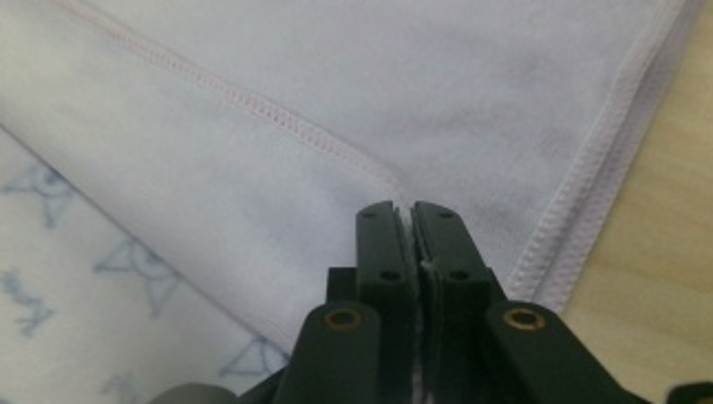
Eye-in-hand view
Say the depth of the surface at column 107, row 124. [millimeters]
The surface at column 107, row 124 sits about 169 millimetres away.

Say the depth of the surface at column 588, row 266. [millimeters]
The surface at column 588, row 266 sits about 103 millimetres away.

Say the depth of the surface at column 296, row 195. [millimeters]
The surface at column 296, row 195 sits about 133 millimetres away.

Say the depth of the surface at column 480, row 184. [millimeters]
The surface at column 480, row 184 sits about 121 millimetres away.

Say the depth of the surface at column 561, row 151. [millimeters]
The surface at column 561, row 151 sits about 119 millimetres away.

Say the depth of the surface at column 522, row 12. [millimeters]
The surface at column 522, row 12 sits about 159 millimetres away.

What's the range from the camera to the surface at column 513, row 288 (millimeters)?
Around 100 millimetres.

